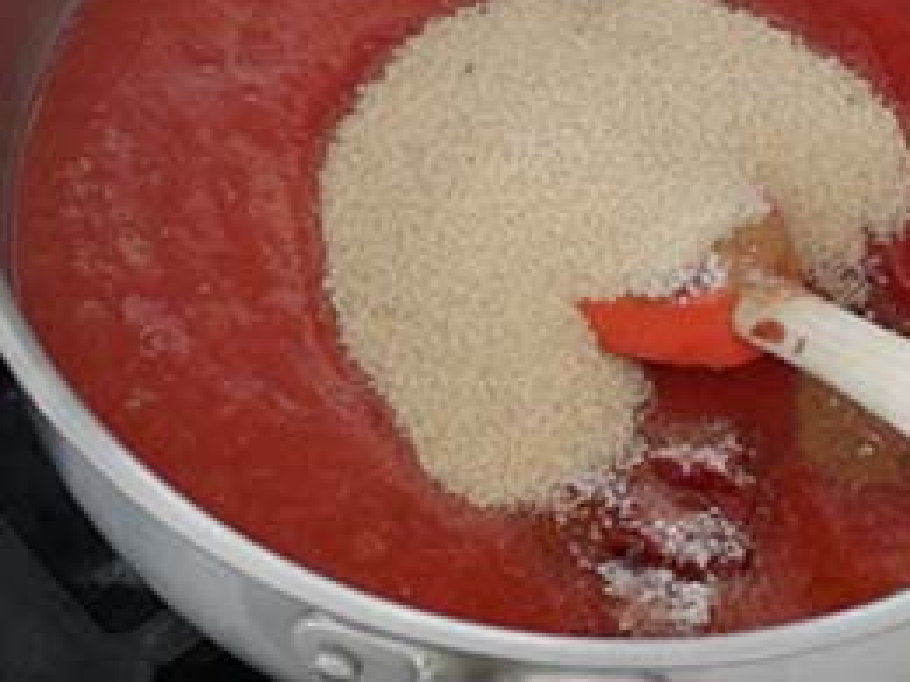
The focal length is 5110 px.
would the brown sugar pile be more than 6.9 cm across
Answer yes or no.
yes

How far off is the brown sugar pile from whoever took this picture, in centimeters?
Somewhere near 106.3 cm.

